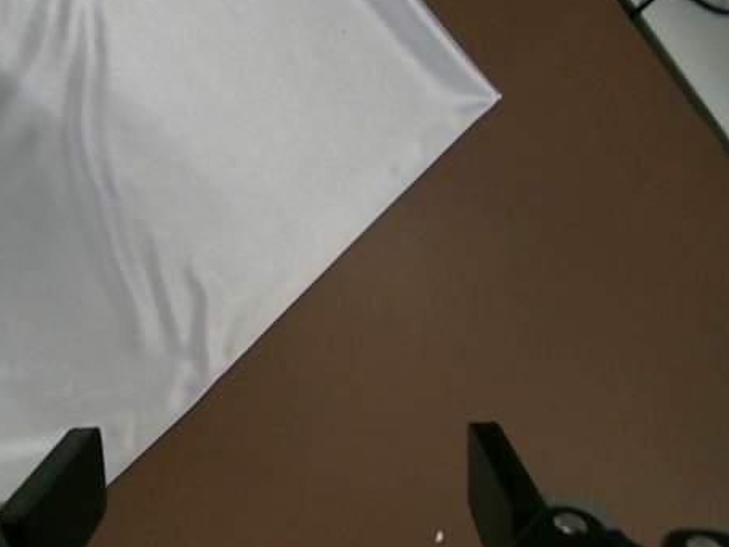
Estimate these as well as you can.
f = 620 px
<question>Relative to the gripper, how far over to the left or right is the cloth at pixel (x=187, y=82), in inches?</question>
<answer>left by 4.3</answer>
<question>Compute the up-down displacement of the cloth at pixel (x=187, y=82) from the gripper's pointing axis in the tool frame. Use inches.</question>
<answer>up by 5.0</answer>
<question>How far does the cloth at pixel (x=187, y=82) lie from the point of view of this shot, in inches?</question>
<answer>21.4</answer>
